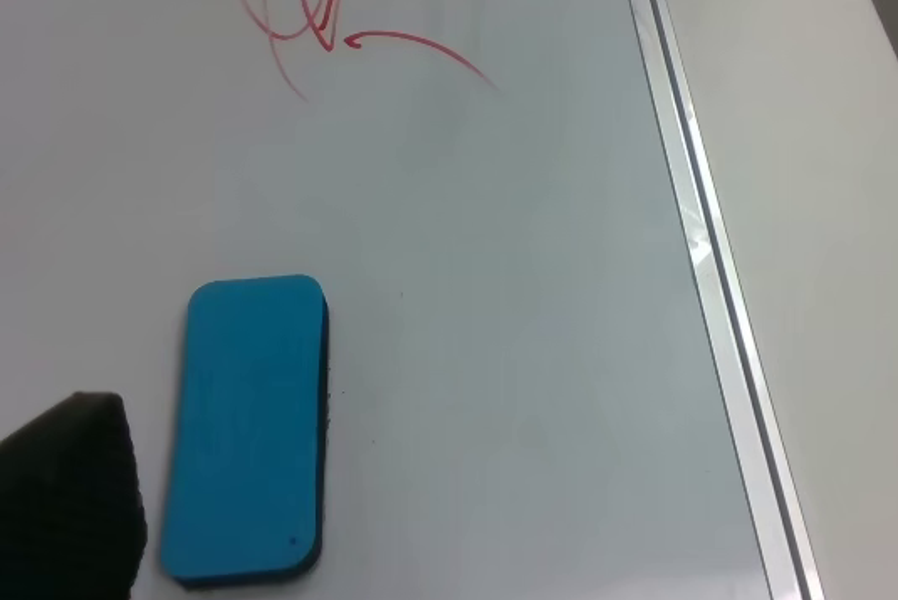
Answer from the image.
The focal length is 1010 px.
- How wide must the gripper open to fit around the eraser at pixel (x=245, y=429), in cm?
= 5.7
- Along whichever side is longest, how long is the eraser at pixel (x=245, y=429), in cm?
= 12.5
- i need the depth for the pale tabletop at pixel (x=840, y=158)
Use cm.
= 48.4
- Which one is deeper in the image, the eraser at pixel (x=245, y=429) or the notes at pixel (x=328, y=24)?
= notes
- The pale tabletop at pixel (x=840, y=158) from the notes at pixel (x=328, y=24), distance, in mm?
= 268
